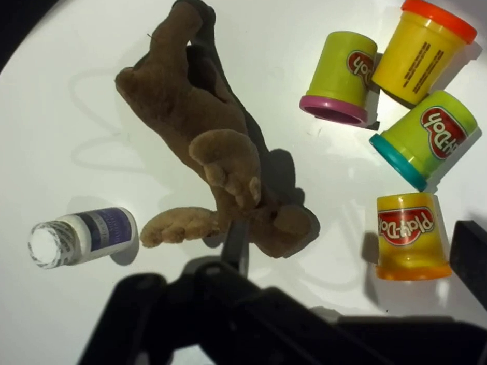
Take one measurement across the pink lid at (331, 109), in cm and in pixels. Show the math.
Physical size ≈ 4.8 cm
Edge pixels: (299, 102), (366, 117)
Apparent size = √((366 − 299)² + (117 − 102)²) = 69 px
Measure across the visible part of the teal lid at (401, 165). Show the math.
Physical size ≈ 4.8 cm
Edge pixels: (372, 136), (425, 188)
Apparent size = √((425 − 372)² + (188 − 136)²) = 74 px
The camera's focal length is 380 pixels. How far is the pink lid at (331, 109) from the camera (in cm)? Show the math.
Depth = focal length × physical size / apparent size = 380 × 4.8 / 69 = 26.4 cm
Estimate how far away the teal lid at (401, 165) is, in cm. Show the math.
Depth = focal length × physical size / apparent size = 380 × 4.8 / 74 = 24.6 cm
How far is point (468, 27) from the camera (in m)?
0.229
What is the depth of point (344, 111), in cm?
25.5
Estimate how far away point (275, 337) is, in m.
0.082
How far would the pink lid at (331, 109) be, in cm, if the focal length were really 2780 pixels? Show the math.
Depth = focal length × physical size / apparent size = 2780 × 4.8 / 69 = 193.4 cm
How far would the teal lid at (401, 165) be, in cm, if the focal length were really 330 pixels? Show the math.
Depth = focal length × physical size / apparent size = 330 × 4.8 / 74 = 21.4 cm
